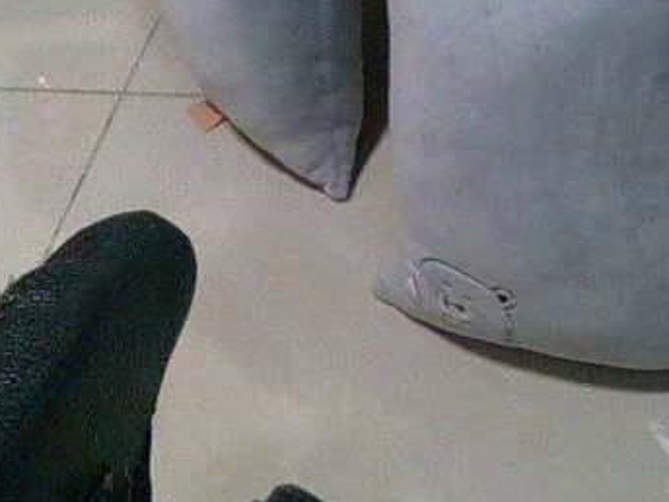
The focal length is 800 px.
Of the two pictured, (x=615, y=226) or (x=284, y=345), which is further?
(x=284, y=345)

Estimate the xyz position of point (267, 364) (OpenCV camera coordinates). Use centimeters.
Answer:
(-5.4, 9.3, 67.0)

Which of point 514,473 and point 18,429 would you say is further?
point 514,473

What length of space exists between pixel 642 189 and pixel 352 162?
32.5cm

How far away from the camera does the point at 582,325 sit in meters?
0.513

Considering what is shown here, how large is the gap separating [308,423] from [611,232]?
0.973 feet

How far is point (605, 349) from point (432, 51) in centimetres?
23.0

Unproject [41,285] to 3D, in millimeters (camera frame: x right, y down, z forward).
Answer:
(-29, 3, 80)

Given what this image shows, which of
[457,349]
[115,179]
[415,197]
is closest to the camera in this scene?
[415,197]

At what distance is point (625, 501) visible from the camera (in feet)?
1.838

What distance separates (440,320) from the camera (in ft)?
2.000

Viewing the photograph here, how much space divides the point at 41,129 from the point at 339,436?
486 millimetres

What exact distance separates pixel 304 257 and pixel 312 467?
7.15 inches

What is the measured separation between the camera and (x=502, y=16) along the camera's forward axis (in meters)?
0.407

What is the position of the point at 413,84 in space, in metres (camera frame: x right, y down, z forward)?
(0.050, -0.103, 0.485)

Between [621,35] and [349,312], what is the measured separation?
14.00 inches

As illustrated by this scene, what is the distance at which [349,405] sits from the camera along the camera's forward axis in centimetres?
63.8

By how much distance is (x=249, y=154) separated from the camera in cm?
77.9

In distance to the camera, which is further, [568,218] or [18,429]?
[568,218]

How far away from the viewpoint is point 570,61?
400 mm

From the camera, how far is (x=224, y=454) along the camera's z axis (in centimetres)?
64.3

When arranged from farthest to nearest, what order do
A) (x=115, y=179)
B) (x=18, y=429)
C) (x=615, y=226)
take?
(x=115, y=179) > (x=615, y=226) > (x=18, y=429)

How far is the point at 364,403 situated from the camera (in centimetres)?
63.6
